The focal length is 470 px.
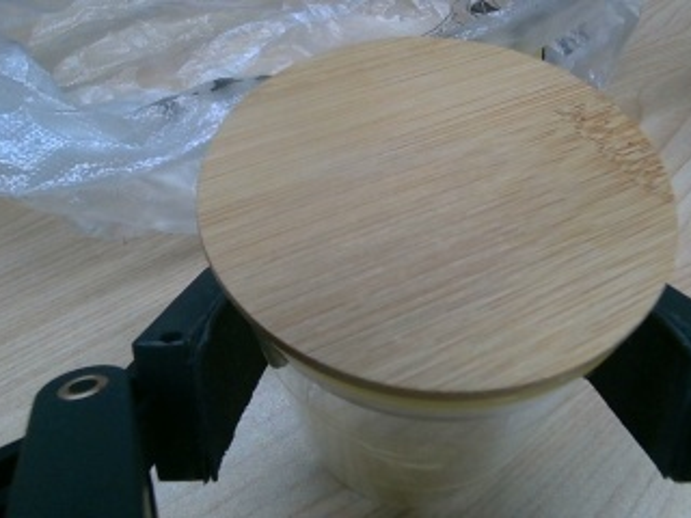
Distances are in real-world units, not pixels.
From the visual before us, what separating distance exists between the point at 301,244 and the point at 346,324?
1.2 centimetres

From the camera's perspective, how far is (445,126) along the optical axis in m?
0.07

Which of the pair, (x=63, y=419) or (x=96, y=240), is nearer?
(x=63, y=419)

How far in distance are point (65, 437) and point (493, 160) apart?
0.06 metres

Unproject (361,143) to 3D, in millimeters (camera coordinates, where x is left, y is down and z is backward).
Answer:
(-2, -16, -65)

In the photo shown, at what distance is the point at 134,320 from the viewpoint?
0.20 meters

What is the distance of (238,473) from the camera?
0.16m

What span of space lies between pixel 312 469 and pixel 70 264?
0.14 meters

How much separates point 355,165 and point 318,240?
13mm

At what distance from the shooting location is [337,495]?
15.8 centimetres

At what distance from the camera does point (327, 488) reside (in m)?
0.16

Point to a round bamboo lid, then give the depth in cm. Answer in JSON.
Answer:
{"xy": [437, 210], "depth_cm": 5.8}

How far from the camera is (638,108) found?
291mm

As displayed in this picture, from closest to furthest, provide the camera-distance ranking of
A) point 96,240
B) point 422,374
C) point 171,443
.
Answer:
point 422,374 → point 171,443 → point 96,240

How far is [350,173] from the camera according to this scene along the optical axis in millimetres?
62

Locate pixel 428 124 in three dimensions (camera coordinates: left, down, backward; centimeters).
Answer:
(-1.2, -1.9, -6.6)

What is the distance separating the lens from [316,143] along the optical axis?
0.07m

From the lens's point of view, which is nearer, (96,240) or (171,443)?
(171,443)
